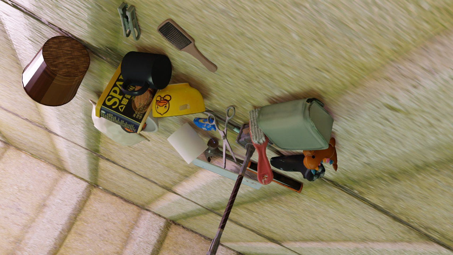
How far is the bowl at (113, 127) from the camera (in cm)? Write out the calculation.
Opposite edges: (89, 99), (148, 140)
Physical size across the view ≈ 22.0 cm
Size in pixels = √((148 - 89)² + (140 - 99)²) = 72 px
Focal length ≈ 320 px
Depth = focal length · physical size / size in pixels = 320 · 22.0 / 72 = 97.8 cm
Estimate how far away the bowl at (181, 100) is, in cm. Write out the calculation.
Opposite edges: (152, 104), (203, 98)
Physical size across the view ≈ 11.4 cm
Size in pixels = √((203 - 152)² + (104 - 98)²) = 51 px
Depth = focal length · physical size / size in pixels = 320 · 11.4 / 51 = 71.5 cm
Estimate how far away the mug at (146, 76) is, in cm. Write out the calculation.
Opposite edges: (120, 72), (171, 72)
Physical size across the view ≈ 10.5 cm
Size in pixels = 171 - 120 = 51 px
Depth = focal length · physical size / size in pixels = 320 · 10.5 / 51 = 65.9 cm
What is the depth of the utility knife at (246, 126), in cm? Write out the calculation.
Opposite edges: (218, 116), (272, 143)
Physical size across the view ≈ 15.4 cm
Size in pixels = √((272 - 218)² + (143 - 116)²) = 60 px
Depth = focal length · physical size / size in pixels = 320 · 15.4 / 60 = 82.1 cm
